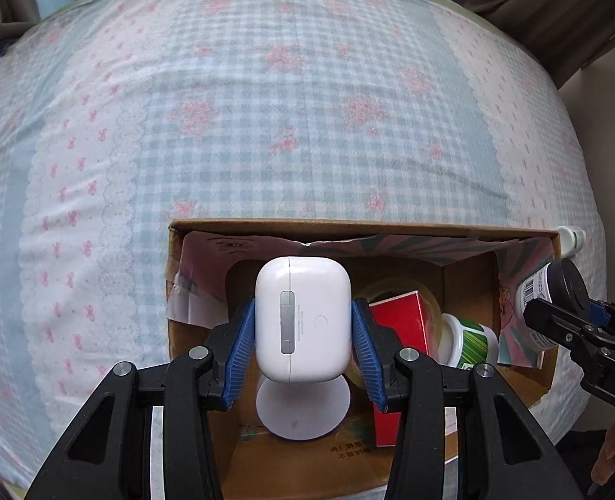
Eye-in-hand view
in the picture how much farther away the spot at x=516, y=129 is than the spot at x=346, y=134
5.7 cm.
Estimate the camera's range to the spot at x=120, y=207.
19.5 cm.
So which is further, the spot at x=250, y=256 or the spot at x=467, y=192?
The spot at x=467, y=192.
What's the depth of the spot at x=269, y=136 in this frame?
22.4 cm.
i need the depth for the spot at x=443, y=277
23.8 cm.
